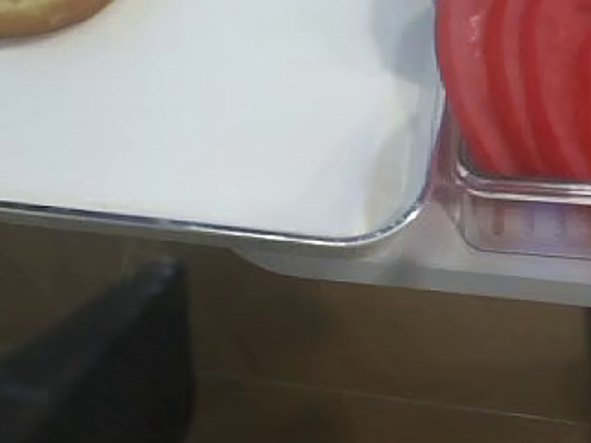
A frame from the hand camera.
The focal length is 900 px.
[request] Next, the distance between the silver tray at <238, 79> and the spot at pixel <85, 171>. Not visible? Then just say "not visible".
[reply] 6 cm
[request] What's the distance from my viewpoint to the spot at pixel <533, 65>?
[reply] 26 cm
